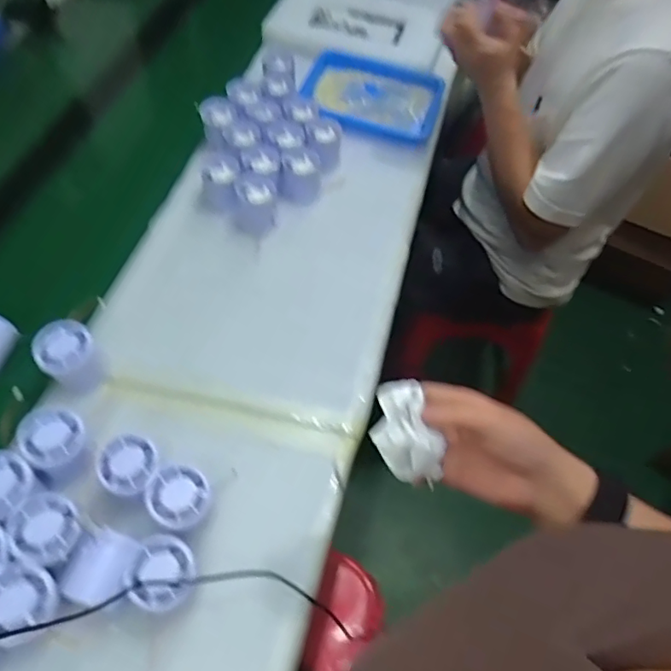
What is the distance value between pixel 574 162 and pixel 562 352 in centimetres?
97.5

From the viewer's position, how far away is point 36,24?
952 mm

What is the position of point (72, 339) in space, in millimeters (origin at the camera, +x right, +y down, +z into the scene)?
(-270, 4, 559)

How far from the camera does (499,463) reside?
35.0 centimetres

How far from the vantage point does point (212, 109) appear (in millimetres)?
797

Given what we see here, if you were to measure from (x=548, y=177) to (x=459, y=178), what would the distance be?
449mm

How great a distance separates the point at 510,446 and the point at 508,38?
1.888 ft

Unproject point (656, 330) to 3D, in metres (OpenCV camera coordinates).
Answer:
(1.001, -0.015, 1.705)

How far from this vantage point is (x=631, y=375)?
1.507 meters

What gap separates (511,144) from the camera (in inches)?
29.00

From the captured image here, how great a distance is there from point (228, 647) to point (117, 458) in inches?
7.73

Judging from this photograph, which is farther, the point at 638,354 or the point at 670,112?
the point at 638,354

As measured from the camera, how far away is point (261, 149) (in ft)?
2.471

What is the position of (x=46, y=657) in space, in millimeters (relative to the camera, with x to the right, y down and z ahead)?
(-238, 266, 450)

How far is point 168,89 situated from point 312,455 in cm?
133.2

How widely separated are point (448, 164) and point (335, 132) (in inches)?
17.82

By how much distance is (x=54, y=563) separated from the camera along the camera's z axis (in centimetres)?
45.0

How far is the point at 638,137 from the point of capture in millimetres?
655

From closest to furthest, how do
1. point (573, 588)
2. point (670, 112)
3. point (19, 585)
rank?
point (573, 588) < point (19, 585) < point (670, 112)

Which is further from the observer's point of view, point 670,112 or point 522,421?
point 670,112

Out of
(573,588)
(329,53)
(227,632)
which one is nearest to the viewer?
(573,588)

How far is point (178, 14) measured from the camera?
136.0cm

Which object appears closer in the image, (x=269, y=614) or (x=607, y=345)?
(x=269, y=614)
